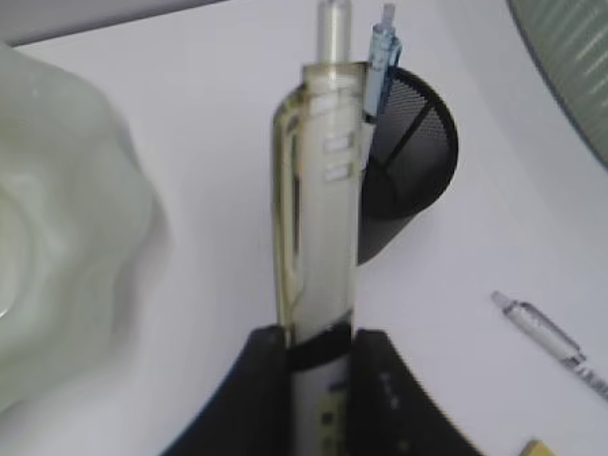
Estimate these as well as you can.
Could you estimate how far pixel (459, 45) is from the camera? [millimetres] around 453mm
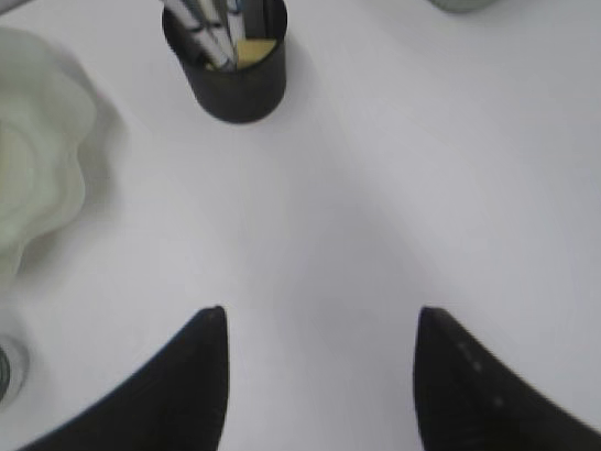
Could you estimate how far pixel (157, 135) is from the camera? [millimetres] around 442mm
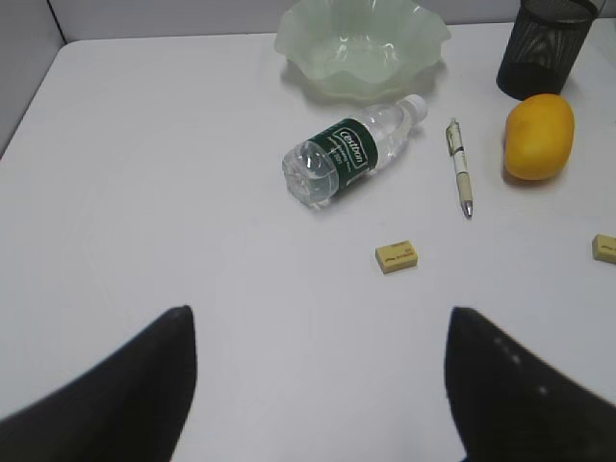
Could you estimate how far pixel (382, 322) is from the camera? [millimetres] around 381mm
